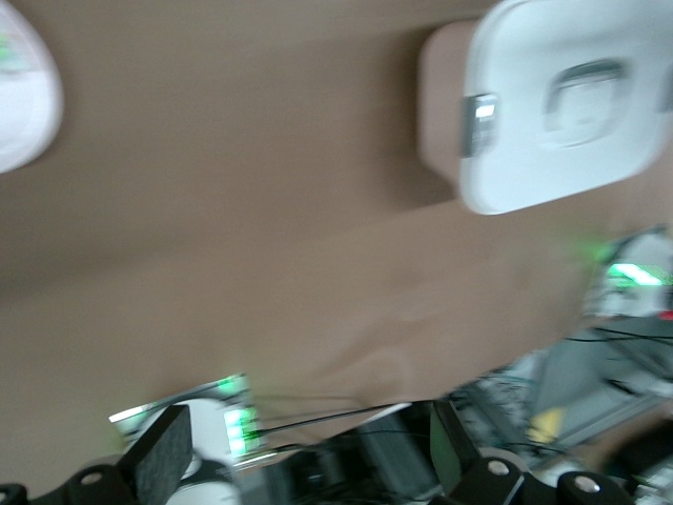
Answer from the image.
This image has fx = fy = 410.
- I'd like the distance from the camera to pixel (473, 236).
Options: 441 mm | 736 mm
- 736 mm
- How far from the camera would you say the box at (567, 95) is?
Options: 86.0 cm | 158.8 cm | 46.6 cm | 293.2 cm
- 46.6 cm
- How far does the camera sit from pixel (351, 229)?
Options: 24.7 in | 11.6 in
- 24.7 in
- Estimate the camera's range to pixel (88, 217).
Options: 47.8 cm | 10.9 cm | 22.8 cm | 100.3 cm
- 47.8 cm
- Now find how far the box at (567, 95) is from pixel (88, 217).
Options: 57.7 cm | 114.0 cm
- 57.7 cm
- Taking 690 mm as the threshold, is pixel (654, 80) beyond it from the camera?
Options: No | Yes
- No
